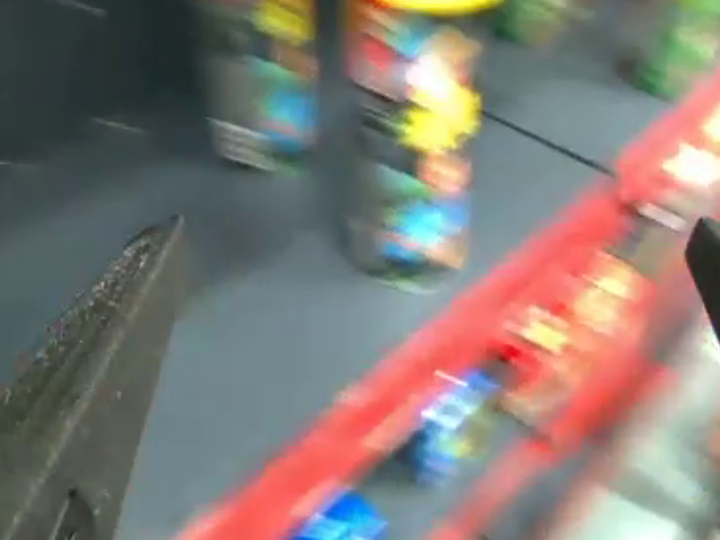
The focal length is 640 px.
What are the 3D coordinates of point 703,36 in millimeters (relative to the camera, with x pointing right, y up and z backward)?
(327, 222, -590)

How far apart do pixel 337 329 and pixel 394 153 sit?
116 millimetres

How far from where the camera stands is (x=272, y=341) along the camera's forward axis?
39.4 cm

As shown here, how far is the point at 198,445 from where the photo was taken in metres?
0.343

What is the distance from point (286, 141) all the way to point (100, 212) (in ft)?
0.491

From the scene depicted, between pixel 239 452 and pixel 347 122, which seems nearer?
pixel 239 452

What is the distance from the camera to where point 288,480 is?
1.124ft

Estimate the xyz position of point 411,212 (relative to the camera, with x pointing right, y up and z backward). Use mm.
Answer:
(33, 35, -391)

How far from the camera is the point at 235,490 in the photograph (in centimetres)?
32.7

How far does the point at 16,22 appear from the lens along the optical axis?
0.439 meters

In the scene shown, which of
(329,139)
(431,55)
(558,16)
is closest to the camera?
(431,55)

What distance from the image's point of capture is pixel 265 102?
0.489 m

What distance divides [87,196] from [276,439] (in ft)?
0.816

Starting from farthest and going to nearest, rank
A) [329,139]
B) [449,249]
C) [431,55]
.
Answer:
[329,139] → [449,249] → [431,55]

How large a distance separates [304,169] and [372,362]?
0.192 m

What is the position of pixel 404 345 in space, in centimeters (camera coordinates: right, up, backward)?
(2.9, -4.7, -39.9)

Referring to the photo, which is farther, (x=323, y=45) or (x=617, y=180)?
(x=323, y=45)

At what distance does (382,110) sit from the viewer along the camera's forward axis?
13.46 inches

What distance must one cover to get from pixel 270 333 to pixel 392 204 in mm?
108

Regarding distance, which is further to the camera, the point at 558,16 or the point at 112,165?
the point at 558,16

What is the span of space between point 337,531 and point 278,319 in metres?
0.275

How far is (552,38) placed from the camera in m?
0.694

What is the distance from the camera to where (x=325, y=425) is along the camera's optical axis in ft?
1.169
